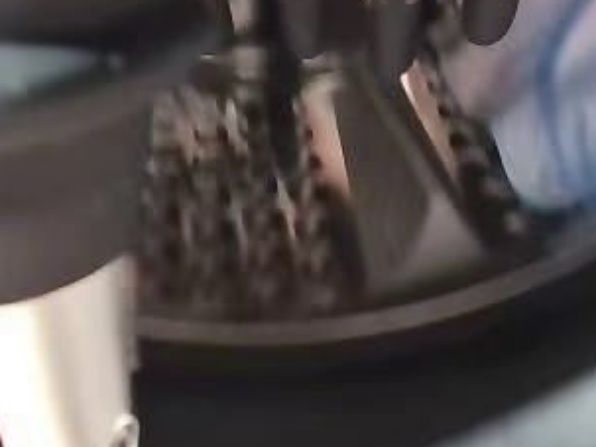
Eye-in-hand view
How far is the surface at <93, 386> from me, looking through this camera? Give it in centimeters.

It's 9.1 cm away.

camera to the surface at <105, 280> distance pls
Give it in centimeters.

Around 8.2 cm.

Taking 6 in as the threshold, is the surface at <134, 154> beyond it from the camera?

no

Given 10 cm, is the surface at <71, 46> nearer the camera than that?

yes

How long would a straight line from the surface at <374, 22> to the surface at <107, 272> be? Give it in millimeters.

Approximately 99 mm.

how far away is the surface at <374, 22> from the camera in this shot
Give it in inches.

About 5.9 in.

